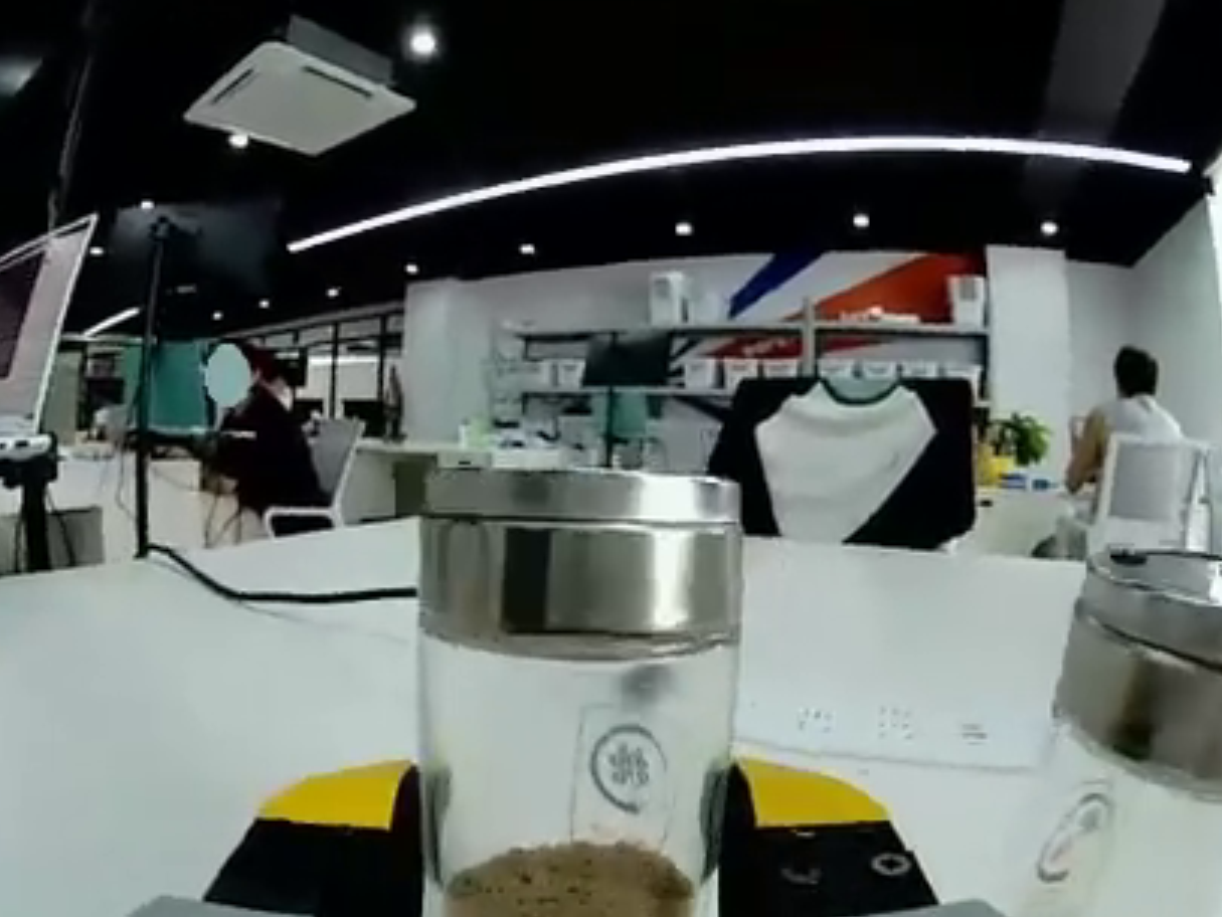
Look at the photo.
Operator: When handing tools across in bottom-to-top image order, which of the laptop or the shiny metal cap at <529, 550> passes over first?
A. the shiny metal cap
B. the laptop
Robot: A
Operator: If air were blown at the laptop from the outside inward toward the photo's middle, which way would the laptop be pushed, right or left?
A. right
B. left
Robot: A
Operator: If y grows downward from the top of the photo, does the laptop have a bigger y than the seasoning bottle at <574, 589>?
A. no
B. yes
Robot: A
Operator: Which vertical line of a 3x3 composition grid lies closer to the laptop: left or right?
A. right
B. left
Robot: B
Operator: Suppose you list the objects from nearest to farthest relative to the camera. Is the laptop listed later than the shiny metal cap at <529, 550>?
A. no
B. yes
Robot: B
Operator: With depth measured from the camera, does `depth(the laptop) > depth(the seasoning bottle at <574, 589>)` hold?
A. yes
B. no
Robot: A
